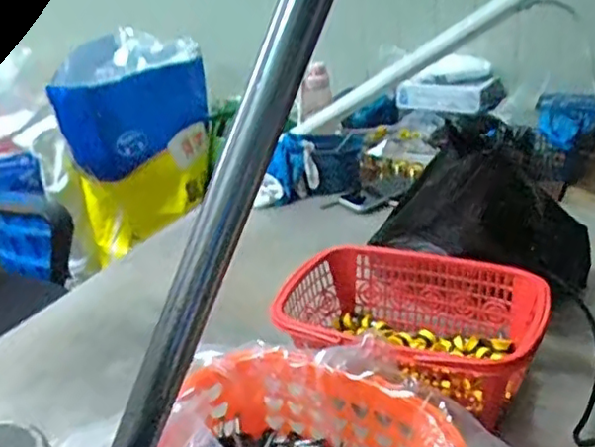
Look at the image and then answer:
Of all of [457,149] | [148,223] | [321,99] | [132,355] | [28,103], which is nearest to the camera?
[457,149]

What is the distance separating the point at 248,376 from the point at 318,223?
0.578 metres

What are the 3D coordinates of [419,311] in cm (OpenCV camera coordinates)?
(15.4, 11.1, 78.8)

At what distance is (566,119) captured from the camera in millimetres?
1158

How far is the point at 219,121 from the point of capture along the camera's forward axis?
166.2 centimetres

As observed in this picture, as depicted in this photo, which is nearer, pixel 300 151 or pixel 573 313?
pixel 573 313

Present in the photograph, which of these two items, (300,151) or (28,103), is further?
(28,103)

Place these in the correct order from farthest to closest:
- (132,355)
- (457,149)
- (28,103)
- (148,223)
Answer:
(28,103) → (148,223) → (132,355) → (457,149)

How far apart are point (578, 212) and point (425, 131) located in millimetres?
432

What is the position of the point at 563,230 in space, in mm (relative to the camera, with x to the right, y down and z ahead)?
(343, 10, 801)

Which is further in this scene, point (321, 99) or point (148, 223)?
point (148, 223)

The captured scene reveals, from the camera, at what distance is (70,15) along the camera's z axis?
2022 millimetres

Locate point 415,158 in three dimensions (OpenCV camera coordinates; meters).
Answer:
(0.245, -0.134, 1.291)

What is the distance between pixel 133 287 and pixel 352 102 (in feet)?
2.662

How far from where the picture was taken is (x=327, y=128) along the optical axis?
1.552 meters

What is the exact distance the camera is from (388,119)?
59.42 inches

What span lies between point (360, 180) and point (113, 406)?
0.788 metres

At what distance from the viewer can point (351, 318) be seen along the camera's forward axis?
30.79 inches

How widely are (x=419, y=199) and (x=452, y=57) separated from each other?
0.746 metres

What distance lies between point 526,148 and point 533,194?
485 millimetres

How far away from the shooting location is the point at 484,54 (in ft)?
4.540

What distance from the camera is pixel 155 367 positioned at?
180 mm

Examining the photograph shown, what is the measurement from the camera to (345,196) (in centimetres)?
119.5
